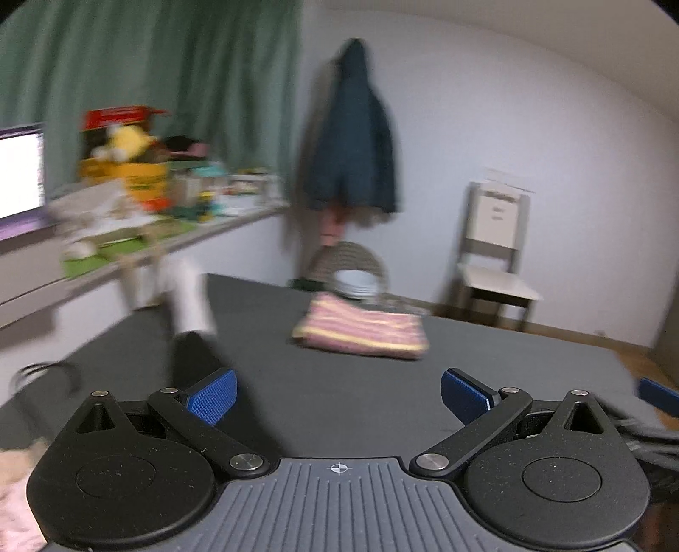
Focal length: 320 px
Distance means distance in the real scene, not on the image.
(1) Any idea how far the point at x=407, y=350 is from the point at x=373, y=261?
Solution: approx. 4.6 feet
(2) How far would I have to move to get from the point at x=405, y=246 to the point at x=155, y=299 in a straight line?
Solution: approx. 5.1 feet
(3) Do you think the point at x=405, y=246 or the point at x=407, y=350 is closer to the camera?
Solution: the point at x=407, y=350
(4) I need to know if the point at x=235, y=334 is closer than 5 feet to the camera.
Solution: yep
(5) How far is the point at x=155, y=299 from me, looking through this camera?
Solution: approx. 2.6 feet
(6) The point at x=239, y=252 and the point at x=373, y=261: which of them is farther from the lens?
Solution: the point at x=373, y=261
